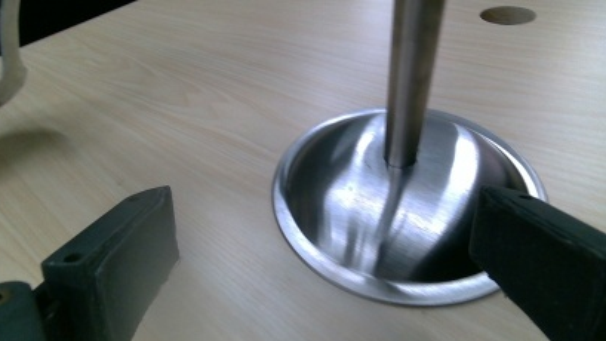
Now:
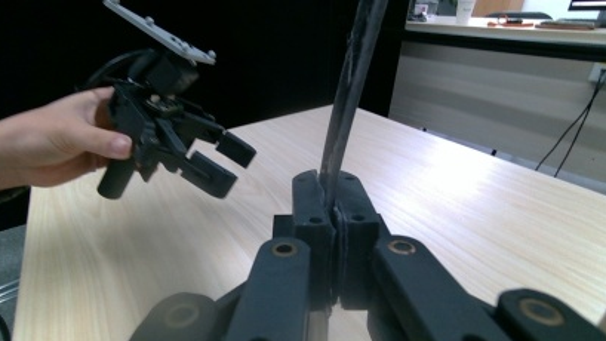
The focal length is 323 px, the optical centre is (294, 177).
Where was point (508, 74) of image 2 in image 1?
out of view
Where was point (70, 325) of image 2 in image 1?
out of view
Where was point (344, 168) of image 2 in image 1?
[222, 23]
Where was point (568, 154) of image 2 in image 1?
out of view
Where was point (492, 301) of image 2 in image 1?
[365, 87]
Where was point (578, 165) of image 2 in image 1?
out of view
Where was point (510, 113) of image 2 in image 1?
out of view
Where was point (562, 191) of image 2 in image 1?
out of view
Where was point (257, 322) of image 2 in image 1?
on the gripper
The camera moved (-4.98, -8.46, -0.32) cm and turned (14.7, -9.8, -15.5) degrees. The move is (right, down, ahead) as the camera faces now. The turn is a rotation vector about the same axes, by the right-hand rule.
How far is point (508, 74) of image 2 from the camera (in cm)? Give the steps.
Match in image 1: out of view, so can't triangulate
Depth by eye ≈ 117.7 cm
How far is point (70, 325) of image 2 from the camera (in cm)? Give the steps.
Match in image 1: out of view, so can't triangulate
Depth by eye ≈ 24.8 cm
